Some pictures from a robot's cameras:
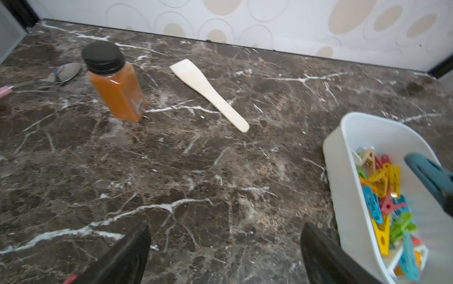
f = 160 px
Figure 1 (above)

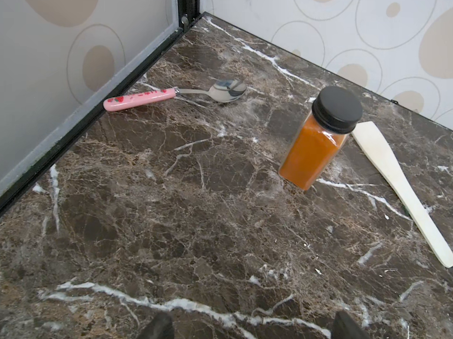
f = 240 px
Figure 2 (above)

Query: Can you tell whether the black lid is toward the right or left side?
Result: Right
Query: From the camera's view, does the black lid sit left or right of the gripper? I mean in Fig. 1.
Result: Left
